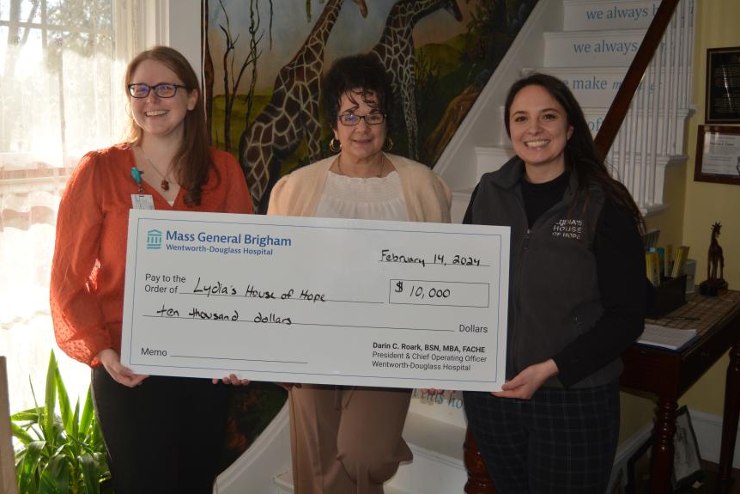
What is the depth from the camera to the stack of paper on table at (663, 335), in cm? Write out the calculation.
Edge pixels: (642, 331), (694, 338)
Actual size across the line of sight: about 17.2 cm
Apparent size = sqrt((694 - 642)^2 + (338 - 331)^2) = 52 px
Focal length: about 720 px
Depth = focal length * actual size / apparent size = 720 * 17.2 / 52 = 238.2 cm
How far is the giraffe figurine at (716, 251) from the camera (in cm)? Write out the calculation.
Edge pixels: (717, 222), (714, 279)
Actual size across the line of sight: about 25.0 cm
Apparent size = sqrt((717 - 714)^2 + (279 - 222)^2) = 57 px
Depth = focal length * actual size / apparent size = 720 * 25.0 / 57 = 315.8 cm
